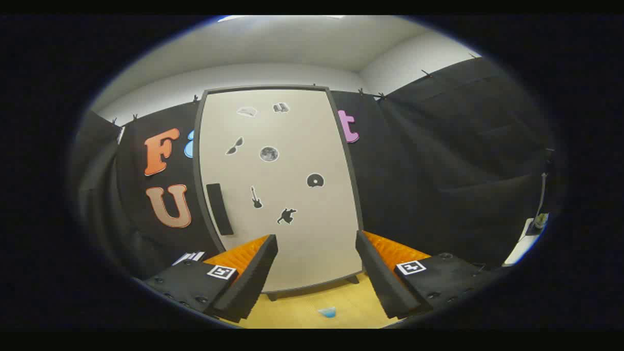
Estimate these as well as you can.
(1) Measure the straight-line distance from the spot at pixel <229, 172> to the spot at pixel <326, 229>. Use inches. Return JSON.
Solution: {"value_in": 10.9}
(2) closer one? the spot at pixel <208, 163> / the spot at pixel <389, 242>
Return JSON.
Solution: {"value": "spot at pixel <389, 242>"}
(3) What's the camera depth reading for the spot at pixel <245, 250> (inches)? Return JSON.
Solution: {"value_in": 4.4}
